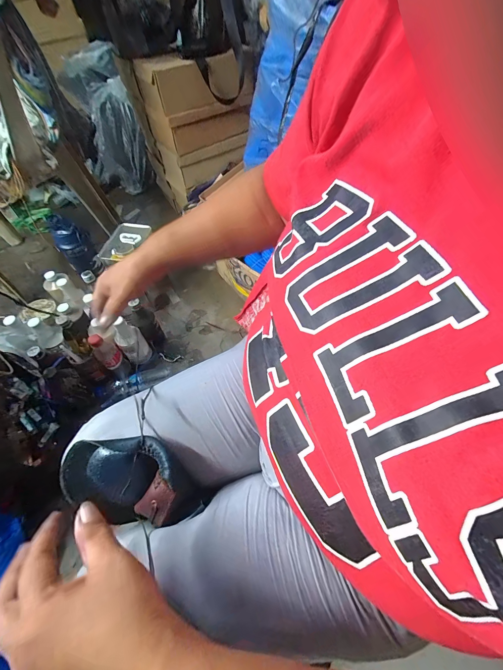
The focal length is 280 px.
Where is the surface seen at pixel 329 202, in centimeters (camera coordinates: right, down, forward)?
(5.3, -9.0, 19.2)

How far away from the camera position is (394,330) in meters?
0.148

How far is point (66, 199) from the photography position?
124.5 centimetres

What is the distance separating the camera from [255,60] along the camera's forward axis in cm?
85.4

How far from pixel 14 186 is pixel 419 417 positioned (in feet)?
3.207

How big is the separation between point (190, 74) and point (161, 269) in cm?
78.4

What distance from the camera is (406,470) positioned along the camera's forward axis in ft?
0.415

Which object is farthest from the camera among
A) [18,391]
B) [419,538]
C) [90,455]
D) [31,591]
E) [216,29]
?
[216,29]

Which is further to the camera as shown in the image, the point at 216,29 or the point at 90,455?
the point at 216,29

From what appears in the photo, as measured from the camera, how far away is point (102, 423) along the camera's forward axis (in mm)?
334

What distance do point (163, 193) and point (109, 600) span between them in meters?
1.394

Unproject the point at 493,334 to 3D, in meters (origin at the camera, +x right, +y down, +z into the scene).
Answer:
(0.105, 0.000, 0.123)

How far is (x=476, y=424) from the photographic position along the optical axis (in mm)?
115

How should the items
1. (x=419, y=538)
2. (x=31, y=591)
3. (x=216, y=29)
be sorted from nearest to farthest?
1. (x=419, y=538)
2. (x=31, y=591)
3. (x=216, y=29)

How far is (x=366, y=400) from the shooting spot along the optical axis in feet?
0.479

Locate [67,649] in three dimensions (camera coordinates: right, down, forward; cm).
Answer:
(-10.1, 17.3, 15.5)

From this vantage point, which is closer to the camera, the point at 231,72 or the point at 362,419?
the point at 362,419

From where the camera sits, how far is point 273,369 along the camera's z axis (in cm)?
23.4

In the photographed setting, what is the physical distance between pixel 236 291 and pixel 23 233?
3.396 feet

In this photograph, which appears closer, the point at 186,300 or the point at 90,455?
the point at 90,455

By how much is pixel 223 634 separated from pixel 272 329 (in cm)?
25.2

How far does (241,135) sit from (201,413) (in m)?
1.003

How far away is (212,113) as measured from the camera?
0.895 m
